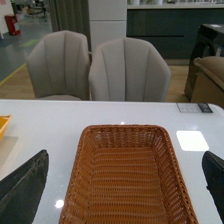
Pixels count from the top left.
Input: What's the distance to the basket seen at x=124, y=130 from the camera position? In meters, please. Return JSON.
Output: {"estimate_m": 0.542}
